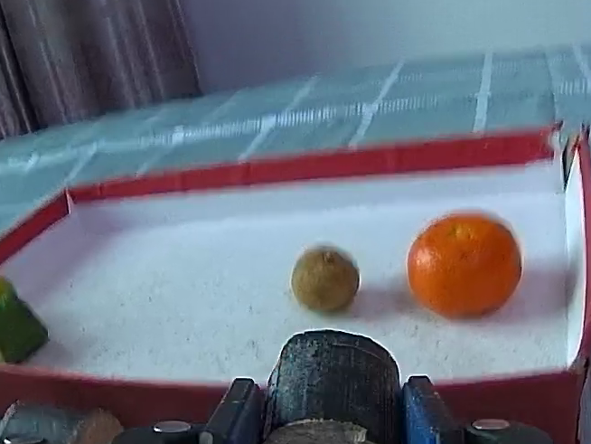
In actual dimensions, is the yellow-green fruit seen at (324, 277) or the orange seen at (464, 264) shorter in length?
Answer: the yellow-green fruit
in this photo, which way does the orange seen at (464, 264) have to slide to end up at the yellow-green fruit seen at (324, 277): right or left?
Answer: left
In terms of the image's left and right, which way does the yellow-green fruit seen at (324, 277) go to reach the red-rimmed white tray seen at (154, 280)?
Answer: left
